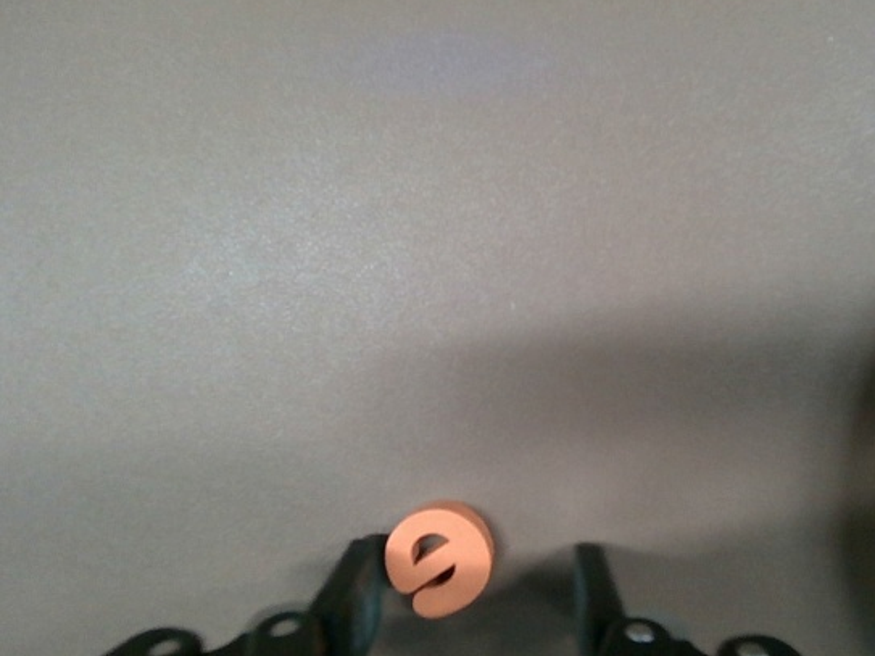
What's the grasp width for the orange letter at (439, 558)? 3 cm
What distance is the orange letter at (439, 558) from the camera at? 15 cm
